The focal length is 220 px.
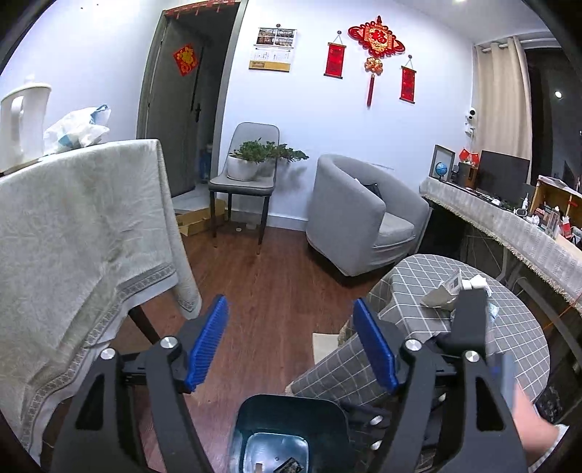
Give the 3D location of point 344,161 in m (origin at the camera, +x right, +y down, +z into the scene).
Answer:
(0.392, -0.561, 1.474)

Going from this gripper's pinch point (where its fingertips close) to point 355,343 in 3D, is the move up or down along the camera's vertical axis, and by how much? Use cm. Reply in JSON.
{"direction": "down", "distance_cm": 15.6}

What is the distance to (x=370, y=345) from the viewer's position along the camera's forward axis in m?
0.096

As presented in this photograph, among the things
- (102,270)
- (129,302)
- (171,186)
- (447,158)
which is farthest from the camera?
(171,186)

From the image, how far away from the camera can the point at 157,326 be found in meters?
0.772

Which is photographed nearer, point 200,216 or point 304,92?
point 304,92

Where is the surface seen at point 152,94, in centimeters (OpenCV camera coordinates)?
(-129.5, -138.3, 147.7)

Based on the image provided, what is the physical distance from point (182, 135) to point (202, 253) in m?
1.619

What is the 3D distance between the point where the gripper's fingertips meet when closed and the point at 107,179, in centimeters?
29.5

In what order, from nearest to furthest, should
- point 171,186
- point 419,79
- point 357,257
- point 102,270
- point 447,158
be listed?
point 102,270
point 357,257
point 419,79
point 447,158
point 171,186

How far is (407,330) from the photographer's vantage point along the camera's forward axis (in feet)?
0.932

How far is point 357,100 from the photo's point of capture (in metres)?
1.414

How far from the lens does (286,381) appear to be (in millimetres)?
677

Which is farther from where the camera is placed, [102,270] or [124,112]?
[124,112]

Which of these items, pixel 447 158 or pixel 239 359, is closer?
pixel 239 359

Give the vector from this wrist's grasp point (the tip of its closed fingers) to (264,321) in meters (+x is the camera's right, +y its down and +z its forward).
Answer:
(-0.109, 0.317, 0.803)

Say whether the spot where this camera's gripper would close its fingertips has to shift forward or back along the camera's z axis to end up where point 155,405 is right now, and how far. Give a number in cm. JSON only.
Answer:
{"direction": "back", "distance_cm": 8.2}

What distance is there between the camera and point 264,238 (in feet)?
5.433

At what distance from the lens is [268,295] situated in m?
1.096

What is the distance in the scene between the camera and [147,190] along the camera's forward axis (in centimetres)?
31.9

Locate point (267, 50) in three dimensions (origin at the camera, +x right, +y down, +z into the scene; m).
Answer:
(-0.169, -1.462, 1.249)

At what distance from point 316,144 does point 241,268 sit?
3.486ft

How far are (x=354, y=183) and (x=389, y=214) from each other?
55.4 cm

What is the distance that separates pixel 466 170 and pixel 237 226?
6.707ft

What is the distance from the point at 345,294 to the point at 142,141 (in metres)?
1.150

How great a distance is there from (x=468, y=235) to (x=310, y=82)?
1834 mm

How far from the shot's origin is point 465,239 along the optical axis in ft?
5.070
